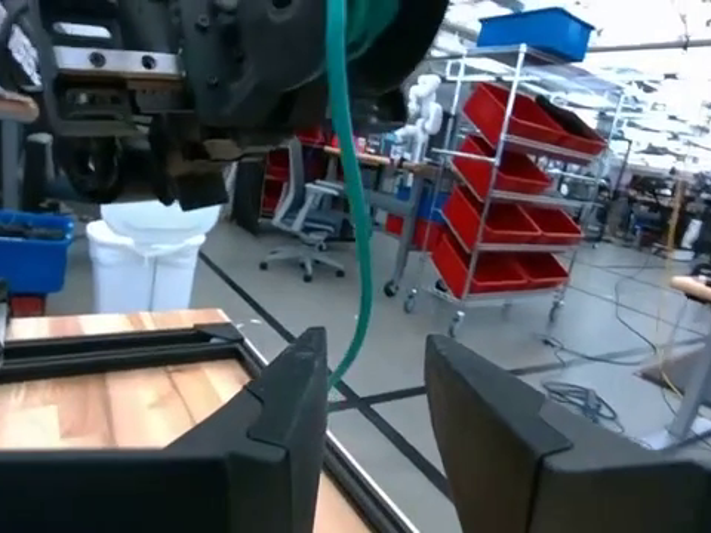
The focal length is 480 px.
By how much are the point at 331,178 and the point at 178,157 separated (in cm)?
377.7

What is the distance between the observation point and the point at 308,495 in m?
0.078

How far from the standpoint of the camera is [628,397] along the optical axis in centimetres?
265.5

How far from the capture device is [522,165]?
310.4cm

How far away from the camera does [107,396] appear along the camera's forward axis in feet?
1.761

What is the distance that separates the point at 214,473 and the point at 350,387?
2.240 m

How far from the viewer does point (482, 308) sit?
3715 millimetres

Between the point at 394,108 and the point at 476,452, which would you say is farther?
the point at 394,108

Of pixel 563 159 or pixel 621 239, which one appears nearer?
pixel 563 159

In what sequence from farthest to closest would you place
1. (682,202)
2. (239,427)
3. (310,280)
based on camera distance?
(682,202)
(310,280)
(239,427)

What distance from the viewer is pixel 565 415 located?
0.069 metres

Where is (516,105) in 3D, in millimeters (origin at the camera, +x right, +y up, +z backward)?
(979, 985, -2975)

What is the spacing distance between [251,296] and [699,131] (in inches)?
190.14

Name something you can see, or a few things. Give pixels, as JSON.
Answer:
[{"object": "teal cord", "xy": [359, 222]}]

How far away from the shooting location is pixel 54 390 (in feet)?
1.725

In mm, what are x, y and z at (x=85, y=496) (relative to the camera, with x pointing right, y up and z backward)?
(-20, -17, -34)

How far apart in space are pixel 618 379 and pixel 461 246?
3.957 feet

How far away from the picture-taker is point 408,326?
3.080m
